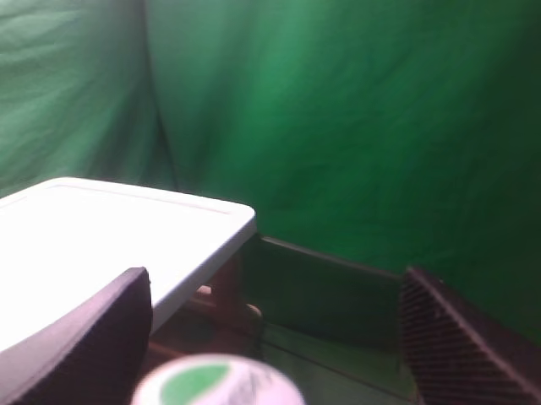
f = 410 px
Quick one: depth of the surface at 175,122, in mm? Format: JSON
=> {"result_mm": 564}
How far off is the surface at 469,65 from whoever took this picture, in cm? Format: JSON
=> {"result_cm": 40}
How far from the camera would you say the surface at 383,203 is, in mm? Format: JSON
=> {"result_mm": 487}
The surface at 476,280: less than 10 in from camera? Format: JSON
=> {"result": false}
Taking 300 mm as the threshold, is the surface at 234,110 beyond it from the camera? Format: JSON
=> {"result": true}
